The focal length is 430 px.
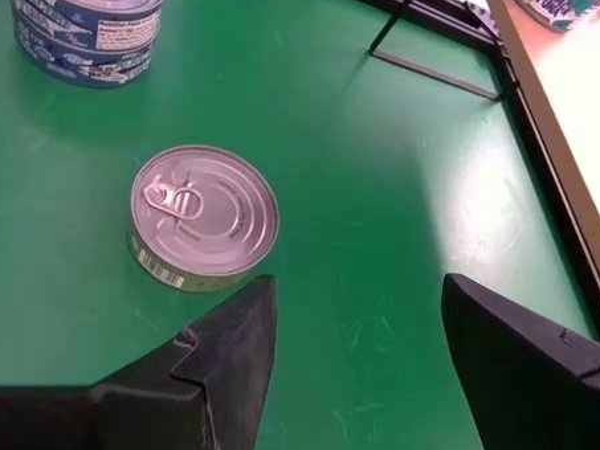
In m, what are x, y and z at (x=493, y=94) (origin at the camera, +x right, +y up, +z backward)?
(0.248, 0.167, -0.533)

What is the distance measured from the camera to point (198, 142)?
312 mm

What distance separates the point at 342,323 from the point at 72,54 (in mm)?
240

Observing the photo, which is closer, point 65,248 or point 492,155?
point 65,248

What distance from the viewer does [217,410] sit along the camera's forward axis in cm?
6.2

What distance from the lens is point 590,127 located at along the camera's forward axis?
26.2 cm

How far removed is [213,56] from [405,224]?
212 millimetres

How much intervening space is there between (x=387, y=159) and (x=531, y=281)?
0.604 ft

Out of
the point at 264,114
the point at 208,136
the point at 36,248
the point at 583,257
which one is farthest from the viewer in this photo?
the point at 583,257

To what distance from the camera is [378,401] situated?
0.28 meters

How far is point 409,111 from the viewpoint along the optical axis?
0.44 meters

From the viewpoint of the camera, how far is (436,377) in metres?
0.30

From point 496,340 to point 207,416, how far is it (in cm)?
5.3

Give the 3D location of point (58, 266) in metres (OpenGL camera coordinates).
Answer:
(-0.127, -0.022, -0.236)

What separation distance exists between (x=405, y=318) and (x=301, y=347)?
9.1cm

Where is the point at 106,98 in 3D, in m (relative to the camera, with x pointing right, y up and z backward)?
(-0.129, 0.085, -0.296)

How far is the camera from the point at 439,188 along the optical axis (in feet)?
1.33

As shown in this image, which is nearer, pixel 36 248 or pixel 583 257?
pixel 36 248

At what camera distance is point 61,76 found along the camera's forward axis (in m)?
0.28

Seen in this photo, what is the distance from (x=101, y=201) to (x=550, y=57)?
31.1 cm

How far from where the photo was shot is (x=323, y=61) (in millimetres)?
418

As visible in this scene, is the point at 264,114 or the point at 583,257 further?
the point at 583,257

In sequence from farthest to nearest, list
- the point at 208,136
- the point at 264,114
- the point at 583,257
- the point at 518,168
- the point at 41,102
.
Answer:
the point at 518,168, the point at 583,257, the point at 264,114, the point at 208,136, the point at 41,102
